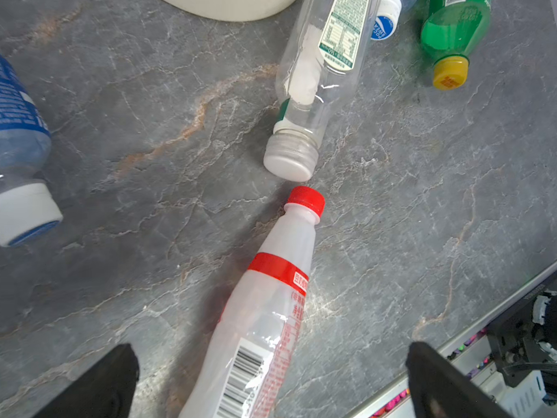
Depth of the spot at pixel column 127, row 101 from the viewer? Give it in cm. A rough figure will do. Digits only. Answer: 20
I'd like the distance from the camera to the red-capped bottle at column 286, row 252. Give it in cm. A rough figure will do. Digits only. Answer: 19
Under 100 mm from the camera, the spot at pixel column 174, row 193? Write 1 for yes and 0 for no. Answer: 0
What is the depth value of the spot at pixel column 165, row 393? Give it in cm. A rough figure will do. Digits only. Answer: 19
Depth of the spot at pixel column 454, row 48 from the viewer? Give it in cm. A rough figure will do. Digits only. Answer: 29
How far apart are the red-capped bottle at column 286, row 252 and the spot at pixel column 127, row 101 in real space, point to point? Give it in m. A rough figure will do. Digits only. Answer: 0.16
